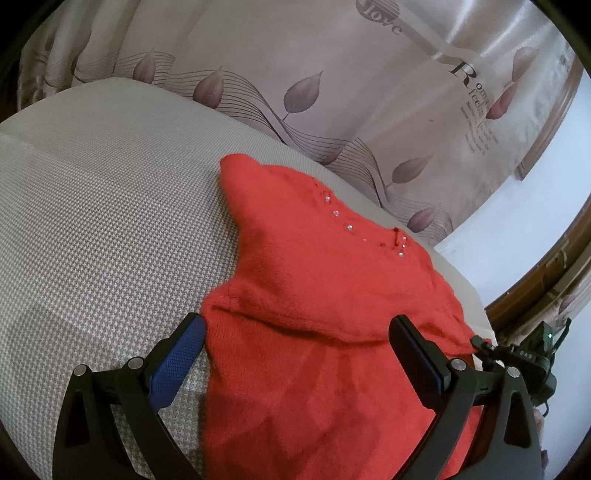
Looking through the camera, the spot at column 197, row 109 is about 11.3 inches away.
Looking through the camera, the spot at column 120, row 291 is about 3.7 inches away.
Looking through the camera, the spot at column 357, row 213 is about 12.9 inches away.
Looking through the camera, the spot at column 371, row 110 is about 12.5 inches away.
